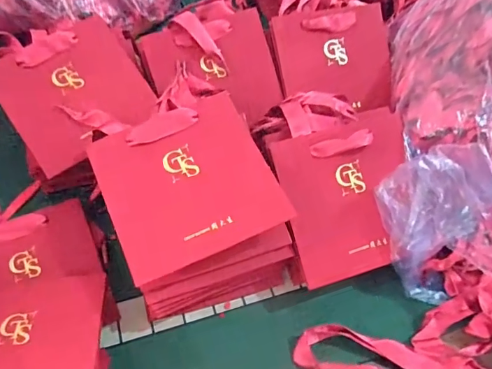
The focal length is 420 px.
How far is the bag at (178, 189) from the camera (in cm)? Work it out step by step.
Opposite edges: (110, 219), (260, 152)
Physical size ≈ 14.2 cm
Size in pixels = √((260 - 110)² + (219 - 152)²) = 164 px
Distance = focal length · physical size / size in pixels = 420 · 14.2 / 164 = 36.4 cm
